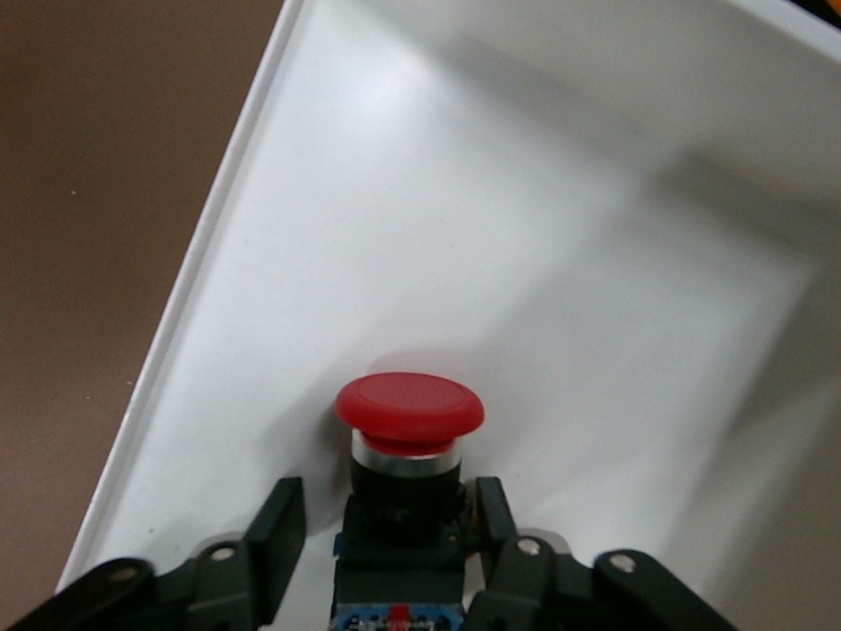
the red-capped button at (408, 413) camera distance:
0.124 m
